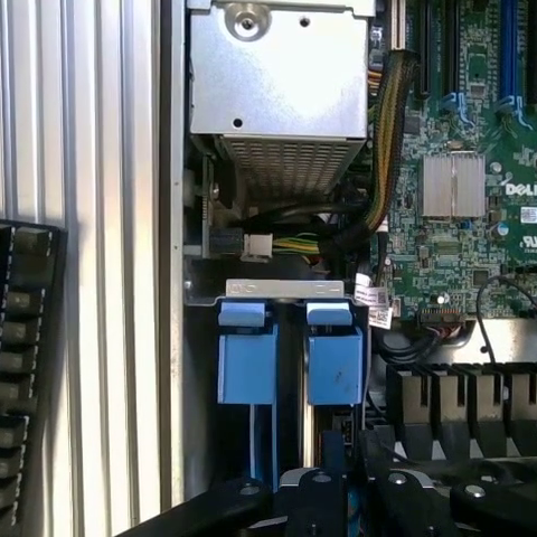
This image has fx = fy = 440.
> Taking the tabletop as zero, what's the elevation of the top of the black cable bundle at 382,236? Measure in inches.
About 3.3 inches.
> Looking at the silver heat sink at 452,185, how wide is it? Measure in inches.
About 1.8 inches.
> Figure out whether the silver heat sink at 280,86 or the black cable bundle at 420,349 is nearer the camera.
The silver heat sink.
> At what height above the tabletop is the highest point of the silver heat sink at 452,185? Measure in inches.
About 1.7 inches.
